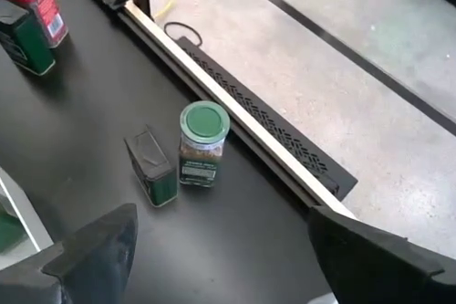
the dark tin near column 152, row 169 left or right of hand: left
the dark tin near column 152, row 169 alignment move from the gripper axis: left: 50 mm, then down: 41 mm
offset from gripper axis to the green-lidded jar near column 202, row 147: left: 5 mm, then down: 21 mm
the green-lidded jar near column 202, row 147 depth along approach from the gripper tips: 155 mm
